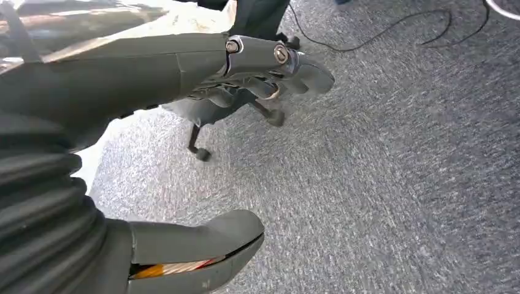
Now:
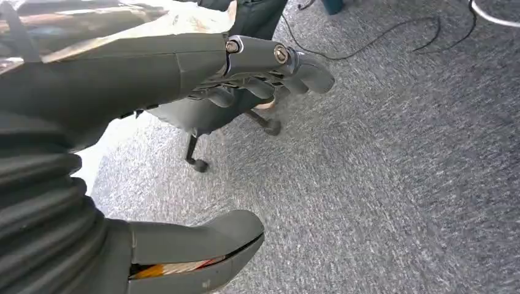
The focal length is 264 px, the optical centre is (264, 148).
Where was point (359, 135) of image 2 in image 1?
[363, 128]
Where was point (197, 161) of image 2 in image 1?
[199, 150]
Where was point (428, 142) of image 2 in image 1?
[433, 138]
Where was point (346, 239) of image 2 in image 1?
[345, 232]
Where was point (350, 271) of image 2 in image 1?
[348, 264]
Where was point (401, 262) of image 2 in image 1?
[400, 257]
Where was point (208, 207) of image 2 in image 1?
[209, 196]
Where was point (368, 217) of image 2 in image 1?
[368, 211]
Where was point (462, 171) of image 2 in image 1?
[466, 168]
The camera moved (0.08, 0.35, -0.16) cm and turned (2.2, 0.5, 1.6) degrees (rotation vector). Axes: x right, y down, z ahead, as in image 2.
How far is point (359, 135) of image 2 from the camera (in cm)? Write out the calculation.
Match in image 1: (363, 128)
Lens distortion: small
Corrected for the turn = (363, 128) rotated by (-2.2, -0.5, -1.6) degrees = (360, 136)
Parallax in x = 360 - 359 = 1 px, too small to triangulate
Depth by eye ≈ 70.6 cm
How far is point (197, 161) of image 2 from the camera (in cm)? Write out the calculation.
Match in image 1: (199, 150)
Lens distortion: small
Corrected for the turn = (199, 150) rotated by (-2.2, -0.5, -1.6) degrees = (197, 162)
Parallax in y = 162 - 161 = 1 px, too small to triangulate
Depth by eye ≈ 98.9 cm
